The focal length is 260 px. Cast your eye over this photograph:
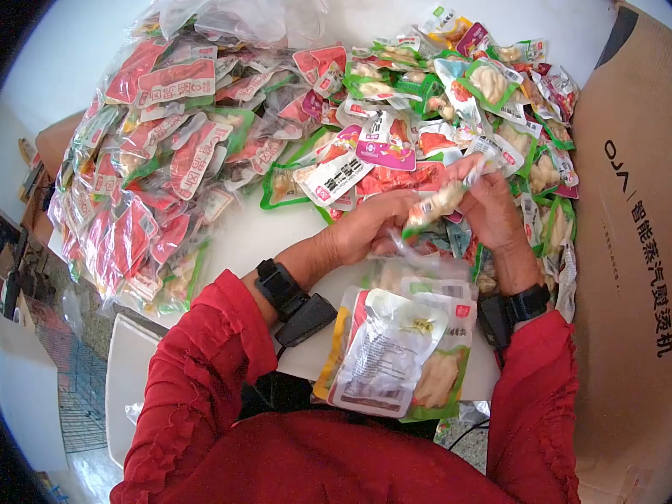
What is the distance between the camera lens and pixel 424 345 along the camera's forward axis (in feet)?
0.720

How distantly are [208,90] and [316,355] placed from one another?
418 millimetres

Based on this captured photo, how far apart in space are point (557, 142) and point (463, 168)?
24.2cm

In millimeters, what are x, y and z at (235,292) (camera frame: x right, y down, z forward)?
(-105, 42, 251)

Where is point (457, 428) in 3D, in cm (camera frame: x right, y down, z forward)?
(50.4, 77.5, 83.8)

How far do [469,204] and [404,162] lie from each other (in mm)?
103

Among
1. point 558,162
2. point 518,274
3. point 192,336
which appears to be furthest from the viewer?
point 558,162

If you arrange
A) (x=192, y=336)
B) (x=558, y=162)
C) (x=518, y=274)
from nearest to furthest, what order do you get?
(x=192, y=336) → (x=518, y=274) → (x=558, y=162)

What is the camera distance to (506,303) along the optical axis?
0.257 m

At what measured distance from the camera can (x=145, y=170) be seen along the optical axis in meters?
0.293

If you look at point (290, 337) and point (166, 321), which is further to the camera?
point (166, 321)

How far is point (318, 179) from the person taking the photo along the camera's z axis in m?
0.335

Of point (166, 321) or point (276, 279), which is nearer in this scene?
point (276, 279)

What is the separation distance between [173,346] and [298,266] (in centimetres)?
16.2

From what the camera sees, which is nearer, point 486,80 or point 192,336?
point 192,336

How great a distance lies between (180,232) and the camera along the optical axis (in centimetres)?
29.8

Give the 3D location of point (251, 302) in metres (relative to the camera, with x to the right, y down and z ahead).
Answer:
(-0.087, 0.051, 0.251)

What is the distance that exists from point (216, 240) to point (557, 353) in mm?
464

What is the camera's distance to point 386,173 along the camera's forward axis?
32.9cm

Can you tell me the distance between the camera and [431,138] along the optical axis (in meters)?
0.328

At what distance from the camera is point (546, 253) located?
288 millimetres

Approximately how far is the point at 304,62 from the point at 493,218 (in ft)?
1.348

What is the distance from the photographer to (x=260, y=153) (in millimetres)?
356
